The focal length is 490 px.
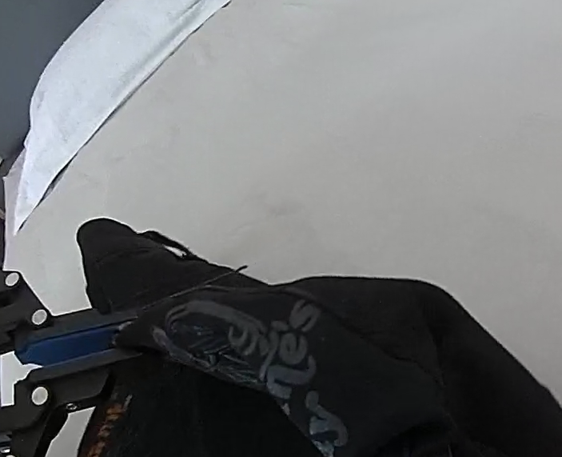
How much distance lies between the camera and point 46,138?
0.827 m

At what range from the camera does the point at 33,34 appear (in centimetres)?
120.0

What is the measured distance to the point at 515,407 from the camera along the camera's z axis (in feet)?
0.498

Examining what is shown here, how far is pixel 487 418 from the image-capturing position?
0.498 feet

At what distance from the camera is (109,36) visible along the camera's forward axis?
32.80 inches

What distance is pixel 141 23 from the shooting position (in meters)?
0.818

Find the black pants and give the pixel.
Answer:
(281,351)

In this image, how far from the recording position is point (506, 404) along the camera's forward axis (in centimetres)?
15.3
